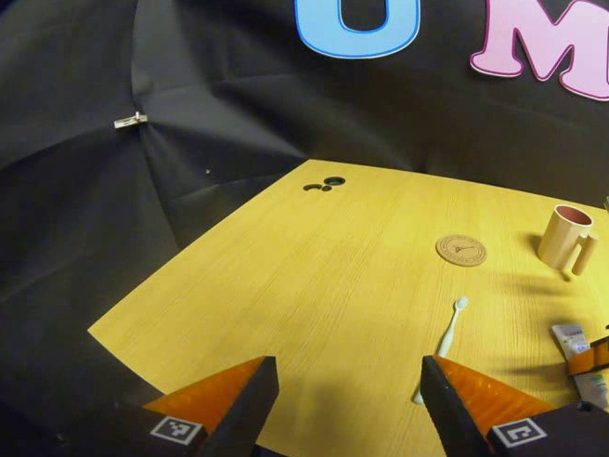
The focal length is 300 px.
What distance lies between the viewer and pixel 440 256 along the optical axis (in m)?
0.43

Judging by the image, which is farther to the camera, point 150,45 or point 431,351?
point 150,45

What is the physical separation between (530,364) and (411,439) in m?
0.17

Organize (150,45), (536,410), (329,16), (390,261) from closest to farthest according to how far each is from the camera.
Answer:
(536,410), (390,261), (329,16), (150,45)

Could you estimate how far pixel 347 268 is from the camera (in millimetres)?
422

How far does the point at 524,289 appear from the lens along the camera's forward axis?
0.34 m

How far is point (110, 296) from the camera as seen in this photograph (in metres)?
0.65

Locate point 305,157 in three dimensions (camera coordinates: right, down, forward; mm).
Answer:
(0, -222, 801)

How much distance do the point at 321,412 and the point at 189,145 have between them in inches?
28.90

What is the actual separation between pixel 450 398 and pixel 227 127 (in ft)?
2.59

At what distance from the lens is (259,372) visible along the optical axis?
0.417ft

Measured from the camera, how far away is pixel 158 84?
64.5cm

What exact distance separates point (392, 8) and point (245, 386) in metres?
0.70

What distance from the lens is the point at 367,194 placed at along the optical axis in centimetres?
64.1

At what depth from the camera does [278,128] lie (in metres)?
0.75

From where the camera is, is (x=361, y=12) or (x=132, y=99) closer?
(x=361, y=12)

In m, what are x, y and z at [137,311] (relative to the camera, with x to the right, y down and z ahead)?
(-0.238, 0.128, 0.355)

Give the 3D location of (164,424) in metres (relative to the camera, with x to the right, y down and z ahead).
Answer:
(-0.050, 0.072, 0.069)

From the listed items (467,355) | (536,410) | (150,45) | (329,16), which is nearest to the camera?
(536,410)

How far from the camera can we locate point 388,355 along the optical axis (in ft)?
0.94

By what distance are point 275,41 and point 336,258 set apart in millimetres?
593

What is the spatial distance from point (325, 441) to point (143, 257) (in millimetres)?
699
